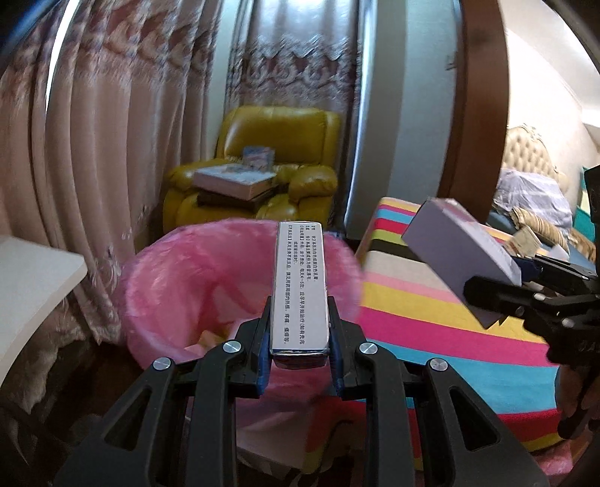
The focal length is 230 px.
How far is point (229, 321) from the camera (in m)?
0.360
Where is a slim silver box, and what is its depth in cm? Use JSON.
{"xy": [299, 303], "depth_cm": 10.1}
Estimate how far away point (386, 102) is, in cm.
126.8
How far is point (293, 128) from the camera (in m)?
1.361
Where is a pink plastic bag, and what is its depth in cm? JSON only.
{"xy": [207, 276], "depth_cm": 30.5}
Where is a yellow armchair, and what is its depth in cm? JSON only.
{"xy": [303, 136], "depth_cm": 137.4}
